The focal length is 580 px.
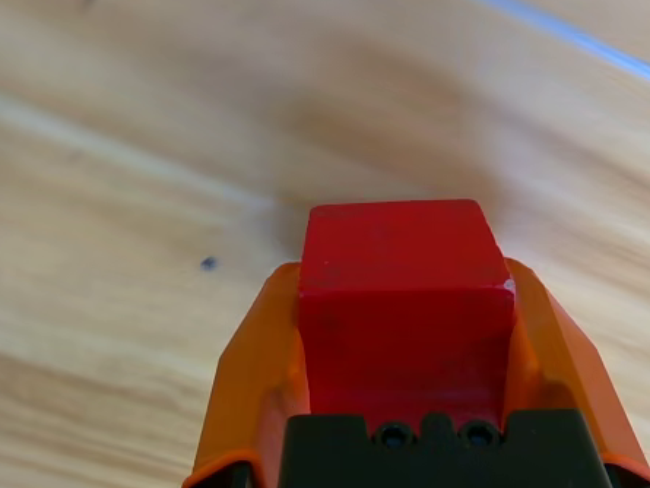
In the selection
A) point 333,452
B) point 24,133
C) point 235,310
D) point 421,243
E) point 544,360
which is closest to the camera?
point 333,452

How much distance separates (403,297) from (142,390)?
0.110 meters

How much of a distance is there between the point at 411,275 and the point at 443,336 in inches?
0.53

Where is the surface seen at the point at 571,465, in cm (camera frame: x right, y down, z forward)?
(3.1, 2.8, 7.0)

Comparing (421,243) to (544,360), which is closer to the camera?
(544,360)

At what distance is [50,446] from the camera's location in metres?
0.196

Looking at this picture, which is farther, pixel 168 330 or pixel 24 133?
pixel 168 330

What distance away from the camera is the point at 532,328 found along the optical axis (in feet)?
0.351

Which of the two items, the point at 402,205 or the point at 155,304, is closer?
the point at 402,205

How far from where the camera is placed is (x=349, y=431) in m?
0.078

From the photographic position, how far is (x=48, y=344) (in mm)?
176

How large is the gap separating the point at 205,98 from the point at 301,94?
2.3 cm

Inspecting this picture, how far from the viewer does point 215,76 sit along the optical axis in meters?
0.136

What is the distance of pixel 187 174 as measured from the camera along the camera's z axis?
5.83 inches

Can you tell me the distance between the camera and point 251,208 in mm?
152

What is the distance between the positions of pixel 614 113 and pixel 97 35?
0.402 feet

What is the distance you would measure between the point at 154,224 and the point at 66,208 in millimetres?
23

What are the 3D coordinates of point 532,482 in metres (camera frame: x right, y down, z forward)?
(0.025, 0.029, 0.068)

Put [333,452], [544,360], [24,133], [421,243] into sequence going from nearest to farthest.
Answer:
[333,452] < [544,360] < [421,243] < [24,133]

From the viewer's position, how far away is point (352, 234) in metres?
0.126

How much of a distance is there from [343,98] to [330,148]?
1.3cm

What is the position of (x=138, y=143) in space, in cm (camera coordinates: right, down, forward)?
(-4.6, -2.5, 14.5)

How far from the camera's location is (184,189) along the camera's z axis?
0.492ft
